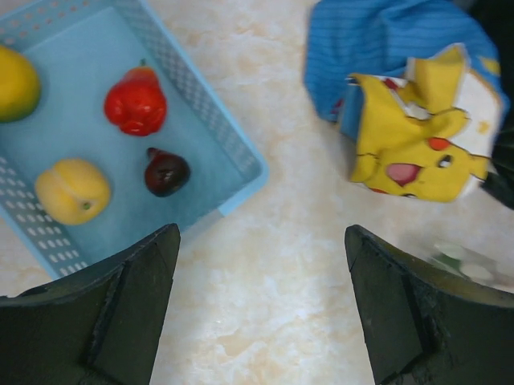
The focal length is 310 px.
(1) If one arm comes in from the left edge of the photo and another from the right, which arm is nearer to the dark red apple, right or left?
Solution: Left.
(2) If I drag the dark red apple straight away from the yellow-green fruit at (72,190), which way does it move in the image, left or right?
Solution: Right.
